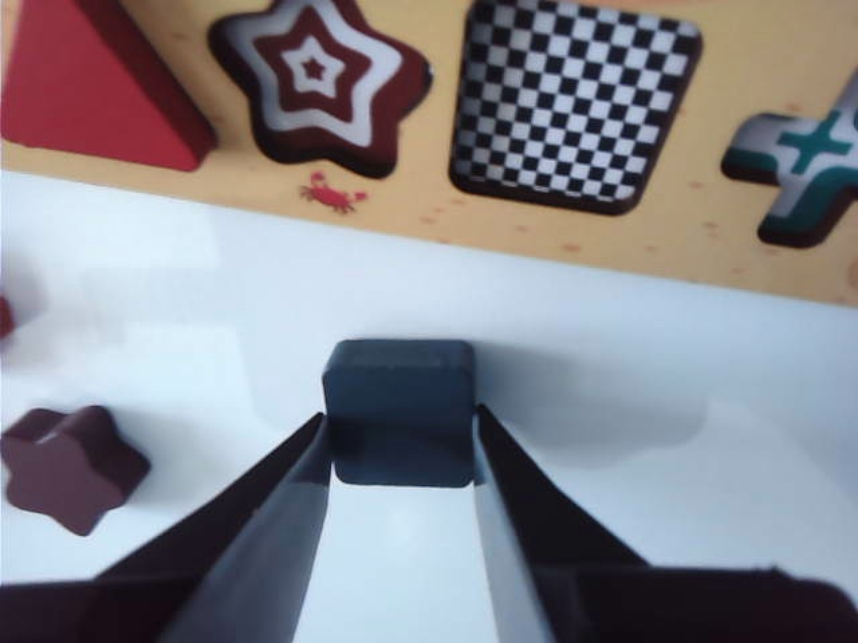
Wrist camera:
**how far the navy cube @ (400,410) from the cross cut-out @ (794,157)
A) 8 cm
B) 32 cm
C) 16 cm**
A

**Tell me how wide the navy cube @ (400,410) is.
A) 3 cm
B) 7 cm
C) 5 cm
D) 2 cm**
A

